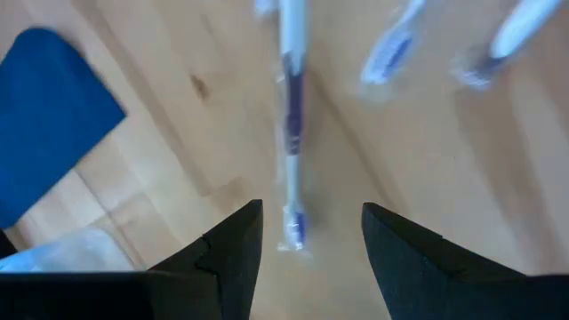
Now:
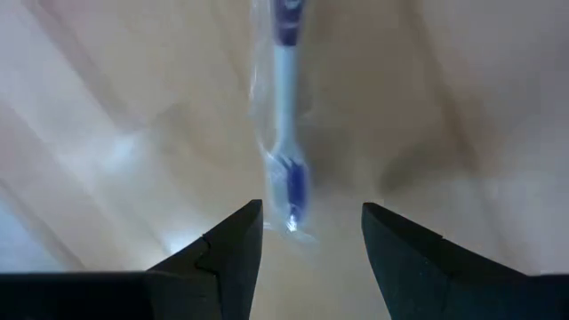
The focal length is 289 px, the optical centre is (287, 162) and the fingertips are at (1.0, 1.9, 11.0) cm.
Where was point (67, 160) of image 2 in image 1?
[161, 210]
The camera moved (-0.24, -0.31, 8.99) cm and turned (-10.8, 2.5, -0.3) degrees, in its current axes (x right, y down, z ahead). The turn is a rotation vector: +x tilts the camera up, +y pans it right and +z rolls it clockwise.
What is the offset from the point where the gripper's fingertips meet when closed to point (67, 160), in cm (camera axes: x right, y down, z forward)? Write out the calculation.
Same point in image 1: (161, 210)
Lens distortion: small
Corrected for the turn = (161, 210) rotated by (10.8, -2.5, 0.3) degrees = (147, 155)
Shift in x = 147 - 67 = 80 px
Pixels from centre = 147 - 287 = -140 px
Depth = (focal length * move right - pixels from centre * move ahead) / shift = (289 * (-0.24) - (-140) * 8.99) / 80 = (-69.36 - (-1258.6)) / 80 = 1189.24 / 80 = 14.9 cm
Right of the camera ≈ -11.5 cm
Down from the camera ≈ -0.1 cm
Offset = (right, down, depth) - fingertips = (-11.5, -0.1, 14.9) - (1.0, 1.9, 11.0) = (-12.5, -2.0, 3.9) cm
Between the fingers? no
